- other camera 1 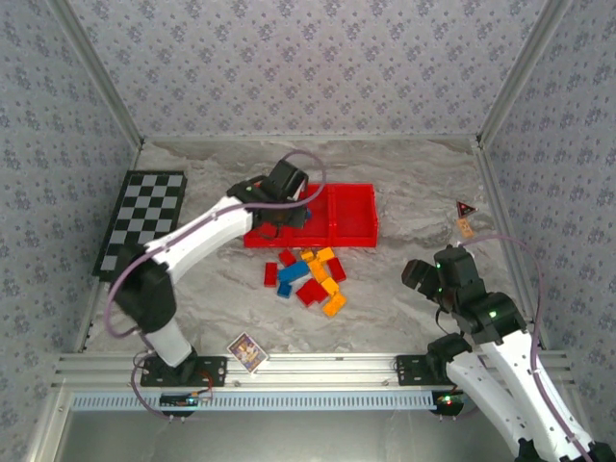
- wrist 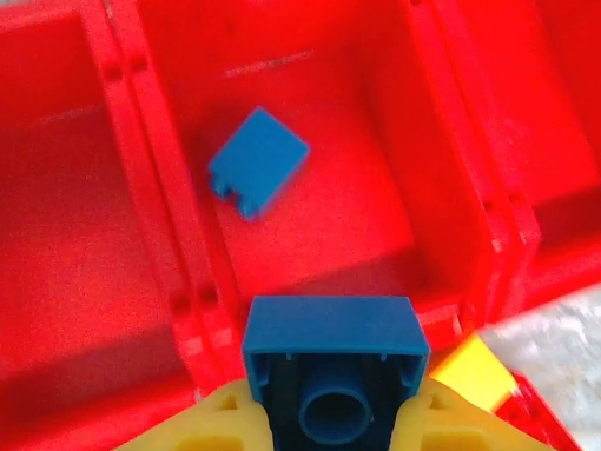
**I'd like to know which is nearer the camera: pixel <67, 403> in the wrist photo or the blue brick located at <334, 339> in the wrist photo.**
blue brick located at <334, 339> in the wrist photo

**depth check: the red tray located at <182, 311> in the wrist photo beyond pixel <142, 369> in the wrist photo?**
Nope.

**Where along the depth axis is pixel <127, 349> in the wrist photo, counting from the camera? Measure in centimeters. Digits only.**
23

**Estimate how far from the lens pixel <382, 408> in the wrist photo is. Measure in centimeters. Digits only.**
8

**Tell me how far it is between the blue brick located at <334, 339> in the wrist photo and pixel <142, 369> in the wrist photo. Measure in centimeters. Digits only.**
19

